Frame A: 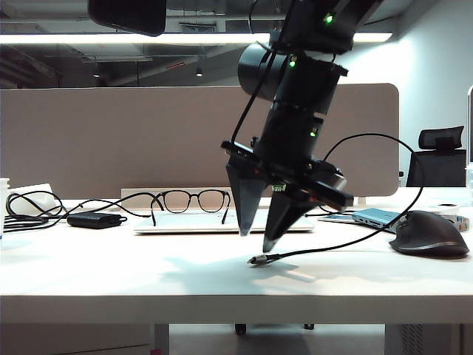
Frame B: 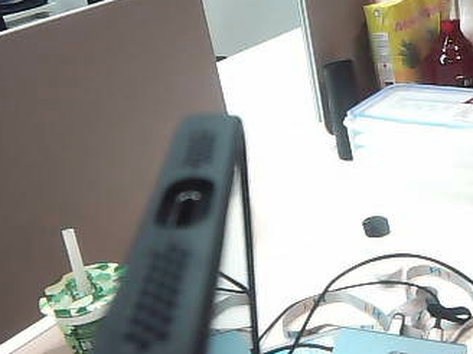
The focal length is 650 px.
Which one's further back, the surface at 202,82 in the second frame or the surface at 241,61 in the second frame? The surface at 241,61 in the second frame
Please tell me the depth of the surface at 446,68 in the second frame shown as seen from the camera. About 1038mm
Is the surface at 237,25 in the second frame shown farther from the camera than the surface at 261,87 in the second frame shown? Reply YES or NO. YES
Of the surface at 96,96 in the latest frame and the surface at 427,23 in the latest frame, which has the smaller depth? The surface at 96,96 in the latest frame
